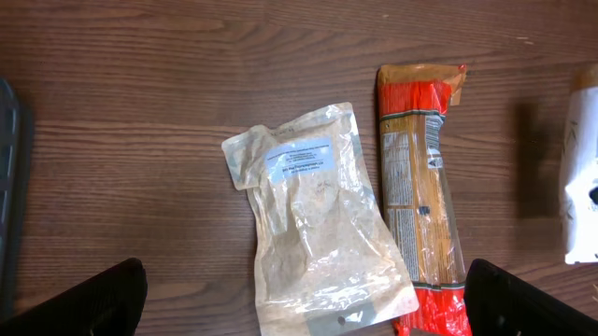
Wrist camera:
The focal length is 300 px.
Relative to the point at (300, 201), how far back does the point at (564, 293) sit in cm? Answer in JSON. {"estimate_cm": 8.2}
